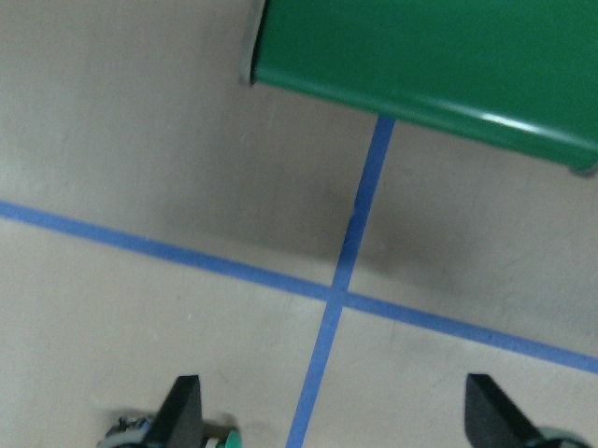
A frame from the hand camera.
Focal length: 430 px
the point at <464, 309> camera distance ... 0.260 metres
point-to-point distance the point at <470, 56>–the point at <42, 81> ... 0.226 metres
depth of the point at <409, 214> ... 0.252 metres
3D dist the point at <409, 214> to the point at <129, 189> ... 0.164 metres
